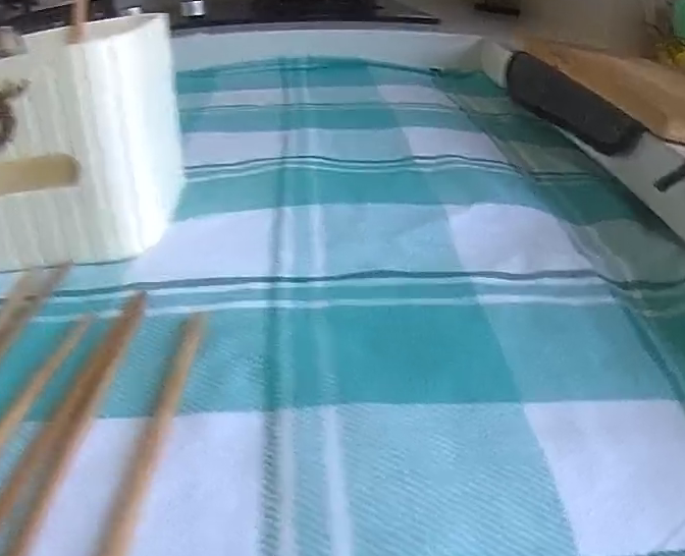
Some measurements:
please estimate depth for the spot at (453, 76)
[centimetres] About 74.7 cm.
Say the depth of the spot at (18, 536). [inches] It's about 6.8 in away.
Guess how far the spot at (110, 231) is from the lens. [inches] Approximately 12.8 in.
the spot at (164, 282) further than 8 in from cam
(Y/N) Y
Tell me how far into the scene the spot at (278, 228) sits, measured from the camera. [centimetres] It's about 36.2 cm away.
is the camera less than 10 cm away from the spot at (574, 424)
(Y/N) N
